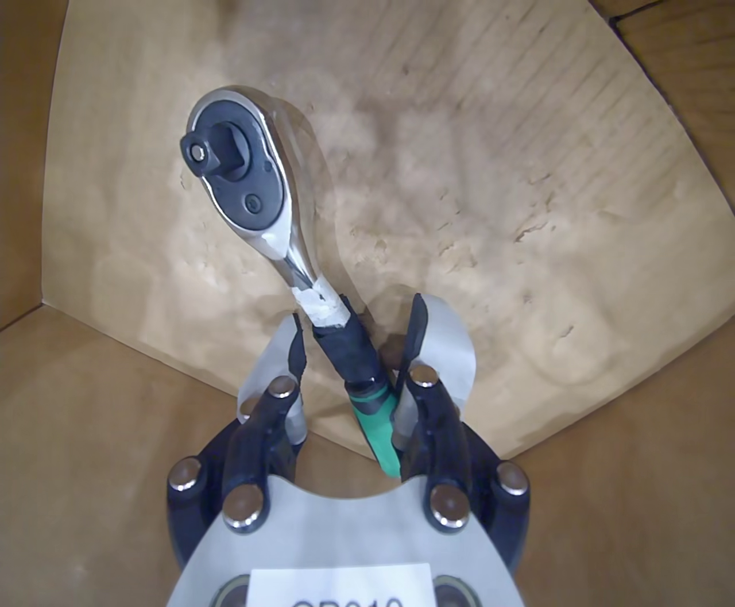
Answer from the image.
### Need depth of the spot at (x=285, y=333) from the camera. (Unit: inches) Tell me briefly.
Roughly 4.4in from the viewpoint.

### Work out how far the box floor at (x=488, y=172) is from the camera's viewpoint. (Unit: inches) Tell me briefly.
I'd estimate 3.7in.

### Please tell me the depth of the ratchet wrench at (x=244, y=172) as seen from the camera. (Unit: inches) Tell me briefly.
3.2in from the camera.

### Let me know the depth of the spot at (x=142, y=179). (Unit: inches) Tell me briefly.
Close to 4.3in.

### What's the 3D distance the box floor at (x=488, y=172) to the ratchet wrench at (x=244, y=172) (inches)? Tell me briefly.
Around 3.2in.

